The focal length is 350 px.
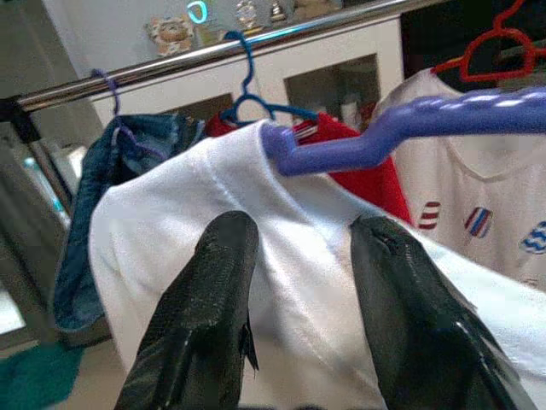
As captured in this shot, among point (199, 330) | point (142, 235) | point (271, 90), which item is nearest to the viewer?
point (199, 330)

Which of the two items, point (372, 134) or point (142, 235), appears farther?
point (142, 235)

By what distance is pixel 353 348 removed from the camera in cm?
9.6

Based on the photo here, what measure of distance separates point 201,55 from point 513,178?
1.386 feet

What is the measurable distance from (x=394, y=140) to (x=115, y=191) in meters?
0.105

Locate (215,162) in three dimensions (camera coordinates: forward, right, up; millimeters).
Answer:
(110, -19, 13)

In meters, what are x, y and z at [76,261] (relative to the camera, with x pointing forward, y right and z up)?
(0.402, -0.231, -0.066)

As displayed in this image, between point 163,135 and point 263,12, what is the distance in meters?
0.751

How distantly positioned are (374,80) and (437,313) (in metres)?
0.875

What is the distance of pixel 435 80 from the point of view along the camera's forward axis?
1.491 ft

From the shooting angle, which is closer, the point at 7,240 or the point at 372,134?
the point at 372,134

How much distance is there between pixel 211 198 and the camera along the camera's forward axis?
111 mm

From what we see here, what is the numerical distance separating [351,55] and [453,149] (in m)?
0.423

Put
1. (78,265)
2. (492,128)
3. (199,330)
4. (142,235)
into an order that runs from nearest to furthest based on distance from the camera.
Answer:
(199,330)
(492,128)
(142,235)
(78,265)

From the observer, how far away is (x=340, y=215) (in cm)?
10.7

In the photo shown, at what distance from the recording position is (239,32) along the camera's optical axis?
38.1cm

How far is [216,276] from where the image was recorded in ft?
0.222

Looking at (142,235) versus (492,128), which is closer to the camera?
(492,128)

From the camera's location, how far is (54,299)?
0.388 meters

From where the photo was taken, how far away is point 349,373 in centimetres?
9.6

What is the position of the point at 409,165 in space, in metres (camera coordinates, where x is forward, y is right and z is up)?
(0.506, 0.199, 0.058)

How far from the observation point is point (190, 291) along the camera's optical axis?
6.6cm

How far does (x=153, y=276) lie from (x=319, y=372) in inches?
2.53
